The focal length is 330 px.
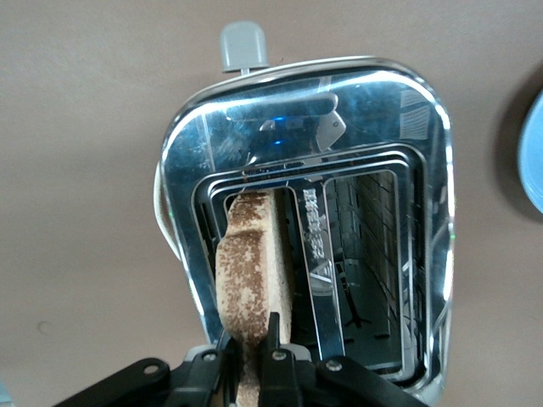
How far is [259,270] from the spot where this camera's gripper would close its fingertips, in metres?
0.043

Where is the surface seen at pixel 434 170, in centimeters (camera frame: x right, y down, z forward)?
(8.1, -1.8, 16.5)

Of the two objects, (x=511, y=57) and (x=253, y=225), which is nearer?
(x=253, y=225)

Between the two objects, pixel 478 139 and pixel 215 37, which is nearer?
pixel 215 37

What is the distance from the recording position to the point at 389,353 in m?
0.218

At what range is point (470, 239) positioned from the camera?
14.90 inches

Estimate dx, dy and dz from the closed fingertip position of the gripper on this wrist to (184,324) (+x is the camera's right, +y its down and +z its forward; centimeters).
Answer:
(-10.4, 8.8, 25.6)

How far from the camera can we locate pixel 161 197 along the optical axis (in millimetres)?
358

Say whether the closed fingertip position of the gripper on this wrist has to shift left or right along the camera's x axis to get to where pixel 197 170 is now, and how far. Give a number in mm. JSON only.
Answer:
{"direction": "left", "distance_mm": 28}

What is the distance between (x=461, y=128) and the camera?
0.334 metres

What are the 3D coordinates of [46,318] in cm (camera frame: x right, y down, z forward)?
(-29.2, 14.3, 41.7)

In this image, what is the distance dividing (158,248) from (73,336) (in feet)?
0.600

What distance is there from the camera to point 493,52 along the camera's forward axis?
12.20 inches

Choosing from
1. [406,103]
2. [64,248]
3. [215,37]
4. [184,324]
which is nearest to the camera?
[406,103]

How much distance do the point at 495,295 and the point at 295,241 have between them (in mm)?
348

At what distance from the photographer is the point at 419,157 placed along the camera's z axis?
0.161 metres

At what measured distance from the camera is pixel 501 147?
1.117ft

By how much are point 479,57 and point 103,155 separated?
388 mm

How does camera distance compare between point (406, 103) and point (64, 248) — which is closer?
point (406, 103)

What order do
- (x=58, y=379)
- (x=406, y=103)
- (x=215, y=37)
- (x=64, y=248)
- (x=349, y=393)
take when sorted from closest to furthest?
(x=349, y=393) → (x=406, y=103) → (x=215, y=37) → (x=64, y=248) → (x=58, y=379)

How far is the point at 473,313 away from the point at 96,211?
473mm

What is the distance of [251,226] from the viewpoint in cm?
15.9

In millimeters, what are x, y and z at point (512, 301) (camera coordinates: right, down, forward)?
(298, 119, 408)

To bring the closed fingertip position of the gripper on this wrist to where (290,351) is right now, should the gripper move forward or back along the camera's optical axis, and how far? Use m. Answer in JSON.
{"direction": "back", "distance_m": 0.044}

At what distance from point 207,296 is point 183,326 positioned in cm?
26.5

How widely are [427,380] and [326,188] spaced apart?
146 mm

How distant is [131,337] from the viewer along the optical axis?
0.428 m
